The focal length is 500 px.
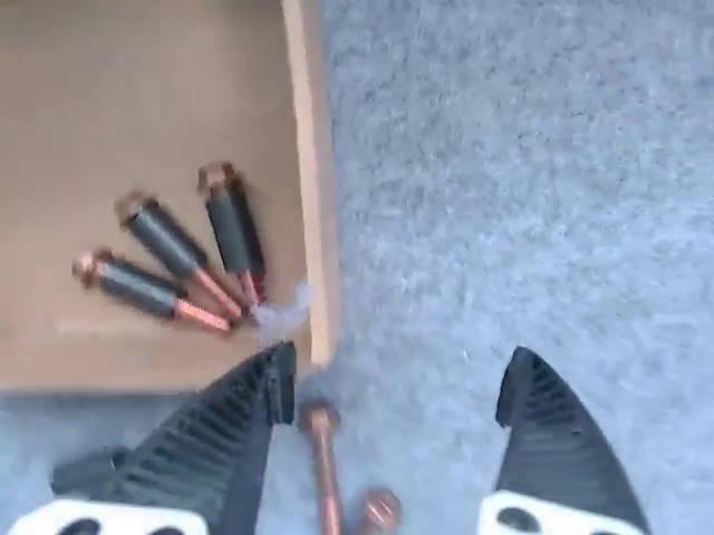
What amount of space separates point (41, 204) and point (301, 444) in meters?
0.170

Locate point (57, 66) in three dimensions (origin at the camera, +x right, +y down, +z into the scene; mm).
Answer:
(-144, -95, 236)

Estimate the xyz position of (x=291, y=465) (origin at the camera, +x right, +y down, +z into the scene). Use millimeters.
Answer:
(-35, 96, 246)

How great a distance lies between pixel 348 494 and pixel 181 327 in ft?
0.373

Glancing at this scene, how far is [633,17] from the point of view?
209 millimetres

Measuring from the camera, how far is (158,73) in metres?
0.231

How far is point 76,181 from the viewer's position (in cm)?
23.9

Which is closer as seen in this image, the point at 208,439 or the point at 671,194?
the point at 208,439

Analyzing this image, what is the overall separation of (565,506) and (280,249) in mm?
175

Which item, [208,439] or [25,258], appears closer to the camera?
[208,439]

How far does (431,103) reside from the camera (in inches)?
8.69

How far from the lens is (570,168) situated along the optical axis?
217 millimetres

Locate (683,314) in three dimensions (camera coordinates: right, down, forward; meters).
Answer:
(0.138, 0.021, 0.219)

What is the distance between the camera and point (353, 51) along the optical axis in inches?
8.74

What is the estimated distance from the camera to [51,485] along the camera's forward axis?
25.9 centimetres

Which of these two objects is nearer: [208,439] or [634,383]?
[208,439]

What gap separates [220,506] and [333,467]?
17.4cm

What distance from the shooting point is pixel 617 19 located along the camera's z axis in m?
0.209

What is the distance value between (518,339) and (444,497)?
8.4 cm

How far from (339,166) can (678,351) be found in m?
0.170

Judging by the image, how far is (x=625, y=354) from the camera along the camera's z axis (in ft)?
0.735
